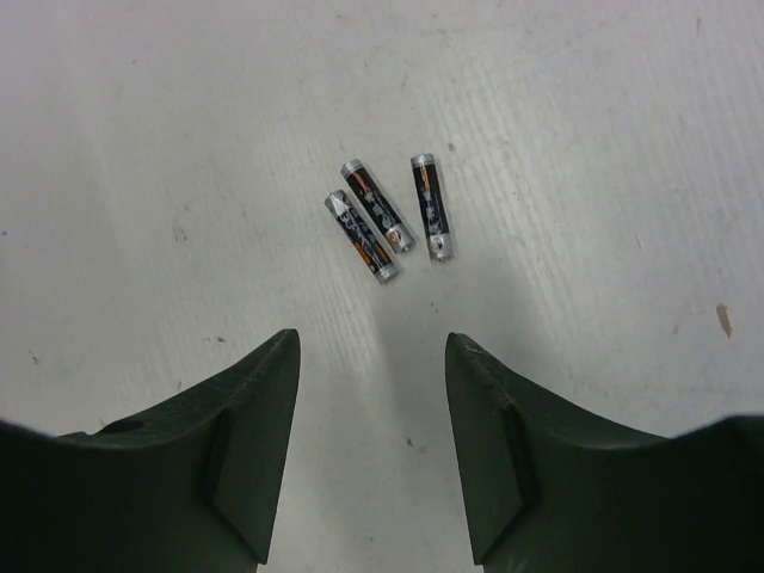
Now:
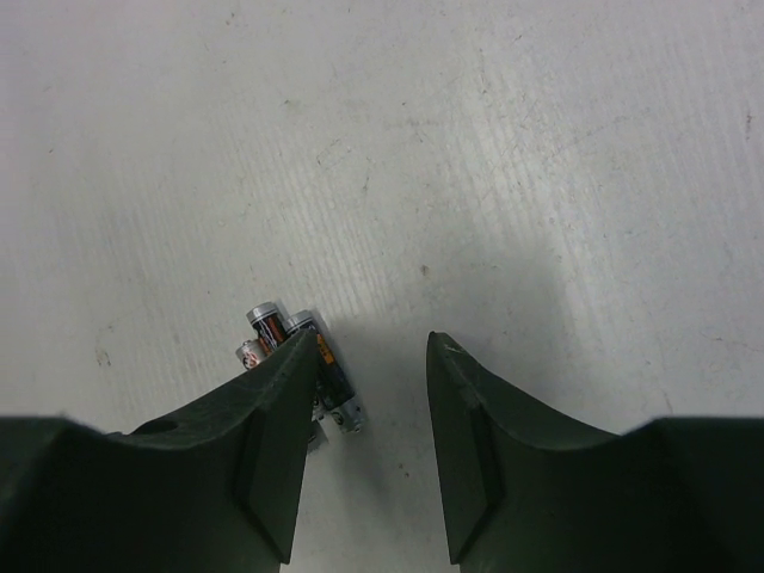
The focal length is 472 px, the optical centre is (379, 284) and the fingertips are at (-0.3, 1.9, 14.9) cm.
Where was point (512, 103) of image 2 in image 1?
[521, 12]
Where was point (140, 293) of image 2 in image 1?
[212, 178]
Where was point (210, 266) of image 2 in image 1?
[274, 153]
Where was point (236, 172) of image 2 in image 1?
[296, 74]
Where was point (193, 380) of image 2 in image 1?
[259, 247]
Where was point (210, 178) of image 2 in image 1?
[274, 80]
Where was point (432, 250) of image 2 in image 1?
[457, 130]
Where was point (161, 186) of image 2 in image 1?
[231, 88]
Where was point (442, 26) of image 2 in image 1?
out of view
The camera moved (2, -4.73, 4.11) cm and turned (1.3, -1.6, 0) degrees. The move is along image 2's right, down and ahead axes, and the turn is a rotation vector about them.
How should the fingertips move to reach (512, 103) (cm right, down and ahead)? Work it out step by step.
Same point in image 1: (521, 12)
Lens distortion: small
Without the rotation = (521, 12) rotated by (-1.3, 1.6, 0) degrees = (534, 24)
Parallax in y = 24 - 103 = -79 px
Pixels from centre = 24 - 284 = -260 px
Depth = (focal length × move down - pixels from centre × move ahead) / parallax = (472 × (-4.73) - (-260) × 4.11) / (-79) = (-2232.56 - (-1068.6)) / (-79) = -1163.96 / (-79) = 14.7 cm
Right of the camera = (x - centre x) × depth / focal length = (512 - 379) × 14.7 / 472 = 4.1 cm
Down from the camera = (y - centre y) × depth / focal length = (103 - 284) × 14.7 / 472 = -5.6 cm
Offset = (right, down, depth) - fingertips = (4.1, -5.6, 14.7) - (-0.3, 1.9, 14.9) = (4.4, -7.5, -0.2) cm
If I closed now, would that point be between the fingertips? no
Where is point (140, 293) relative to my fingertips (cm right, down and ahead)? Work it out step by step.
Same point in image 1: (212, 178)
Lens distortion: small
Without the rotation = (212, 178) rotated by (-1.3, 1.6, 0) degrees = (227, 190)
Parallax in y = 190 - 293 = -103 px
Pixels from centre = 190 - 284 = -94 px
Depth = (focal length × move down - pixels from centre × move ahead) / parallax = (472 × (-4.73) - (-94) × 4.11) / (-103) = (-2232.56 - (-386.34)) / (-103) = -1846.22 / (-103) = 17.9 cm
Right of the camera = (x - centre x) × depth / focal length = (140 - 379) × 17.9 / 472 = -9.1 cm
Down from the camera = (y - centre y) × depth / focal length = (293 - 284) × 17.9 / 472 = 0.3 cm
Offset = (right, down, depth) - fingertips = (-9.1, 0.3, 17.9) - (-0.3, 1.9, 14.9) = (-8.8, -1.6, 3.0) cm
If I closed now, would that point be between the fingertips? no
